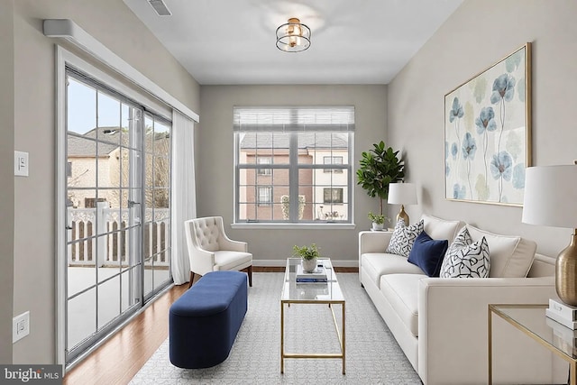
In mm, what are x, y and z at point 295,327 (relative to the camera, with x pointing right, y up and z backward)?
(58, -1159, -3137)

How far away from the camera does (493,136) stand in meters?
2.74

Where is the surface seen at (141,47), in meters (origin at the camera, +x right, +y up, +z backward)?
(-1.38, 1.37, -3.46)

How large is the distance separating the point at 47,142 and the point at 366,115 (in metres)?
4.38

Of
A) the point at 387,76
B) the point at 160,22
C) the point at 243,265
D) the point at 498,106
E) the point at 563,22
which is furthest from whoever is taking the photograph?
the point at 387,76

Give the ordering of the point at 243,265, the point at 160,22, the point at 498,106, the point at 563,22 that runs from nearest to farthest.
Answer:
the point at 563,22, the point at 498,106, the point at 160,22, the point at 243,265

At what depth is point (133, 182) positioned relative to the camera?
3525 mm

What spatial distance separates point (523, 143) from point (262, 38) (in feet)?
8.76

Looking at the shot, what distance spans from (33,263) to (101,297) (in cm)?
99

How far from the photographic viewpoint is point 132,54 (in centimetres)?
325

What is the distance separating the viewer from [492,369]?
205 cm

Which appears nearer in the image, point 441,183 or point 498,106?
point 498,106

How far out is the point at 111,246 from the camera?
3.10 metres

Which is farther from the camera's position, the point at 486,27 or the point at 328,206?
the point at 328,206

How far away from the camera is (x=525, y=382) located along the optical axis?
6.73ft

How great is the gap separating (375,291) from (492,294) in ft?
4.64

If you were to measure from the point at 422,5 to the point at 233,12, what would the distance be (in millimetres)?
1678

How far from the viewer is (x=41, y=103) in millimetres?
2148

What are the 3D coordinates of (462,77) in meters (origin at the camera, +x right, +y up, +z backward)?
(1.53, 1.01, -3.22)

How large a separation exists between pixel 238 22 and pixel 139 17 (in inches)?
35.6

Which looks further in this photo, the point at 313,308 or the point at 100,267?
the point at 313,308

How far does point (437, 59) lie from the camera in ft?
12.3

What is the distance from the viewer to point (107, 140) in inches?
119
